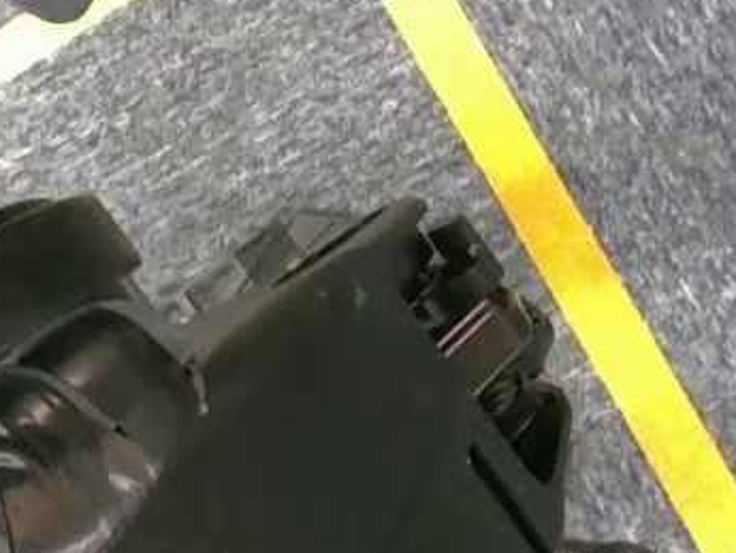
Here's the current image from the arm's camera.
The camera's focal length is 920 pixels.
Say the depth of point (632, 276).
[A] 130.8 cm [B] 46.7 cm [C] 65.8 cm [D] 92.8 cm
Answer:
[B]
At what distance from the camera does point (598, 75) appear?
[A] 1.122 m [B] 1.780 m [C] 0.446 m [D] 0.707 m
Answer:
[C]
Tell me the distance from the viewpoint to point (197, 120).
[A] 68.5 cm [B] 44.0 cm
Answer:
[B]
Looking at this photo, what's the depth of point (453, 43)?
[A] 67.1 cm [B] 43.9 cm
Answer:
[B]
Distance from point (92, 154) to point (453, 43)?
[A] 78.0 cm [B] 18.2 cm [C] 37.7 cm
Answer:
[B]
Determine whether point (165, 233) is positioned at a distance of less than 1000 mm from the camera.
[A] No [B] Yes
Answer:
[B]
